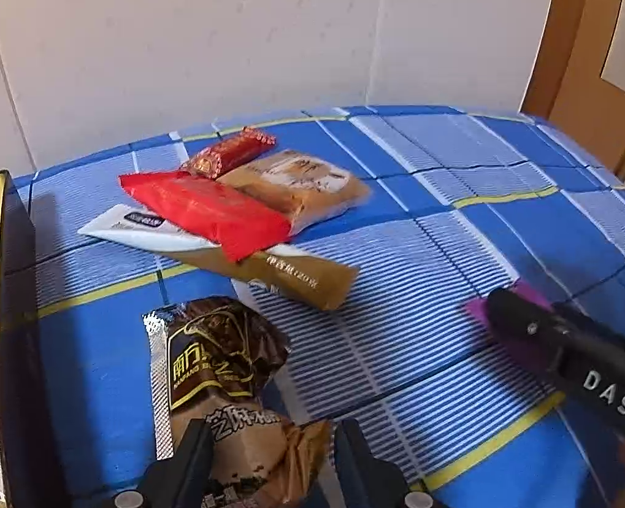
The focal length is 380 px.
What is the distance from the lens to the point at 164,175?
25.0cm

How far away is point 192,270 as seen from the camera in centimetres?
20.7

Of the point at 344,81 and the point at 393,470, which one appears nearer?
the point at 393,470

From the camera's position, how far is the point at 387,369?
0.570ft

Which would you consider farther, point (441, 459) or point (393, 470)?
point (441, 459)

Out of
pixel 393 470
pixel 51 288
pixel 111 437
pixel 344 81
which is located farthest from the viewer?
pixel 344 81

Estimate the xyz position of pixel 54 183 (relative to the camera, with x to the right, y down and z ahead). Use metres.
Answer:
(-0.213, -0.070, 0.263)

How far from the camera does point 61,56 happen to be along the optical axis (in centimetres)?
25.6

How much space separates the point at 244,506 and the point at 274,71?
0.398 metres

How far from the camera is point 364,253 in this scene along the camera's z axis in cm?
23.0

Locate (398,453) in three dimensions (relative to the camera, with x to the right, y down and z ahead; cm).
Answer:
(3.9, 8.3, 14.4)

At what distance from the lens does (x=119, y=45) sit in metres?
0.281

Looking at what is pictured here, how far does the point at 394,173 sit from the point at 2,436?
0.305m

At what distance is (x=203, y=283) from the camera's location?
0.658 ft

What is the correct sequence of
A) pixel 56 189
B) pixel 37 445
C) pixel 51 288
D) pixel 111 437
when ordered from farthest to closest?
pixel 56 189, pixel 51 288, pixel 111 437, pixel 37 445

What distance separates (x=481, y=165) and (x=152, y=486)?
0.372 metres

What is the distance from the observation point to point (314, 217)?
0.229 m

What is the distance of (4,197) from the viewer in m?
0.169

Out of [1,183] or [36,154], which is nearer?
[1,183]

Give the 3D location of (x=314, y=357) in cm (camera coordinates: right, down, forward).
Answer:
(0.1, 4.9, 17.4)

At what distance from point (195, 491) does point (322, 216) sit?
0.599ft

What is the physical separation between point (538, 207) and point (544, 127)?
0.301 metres

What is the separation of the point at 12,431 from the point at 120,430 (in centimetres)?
5.4
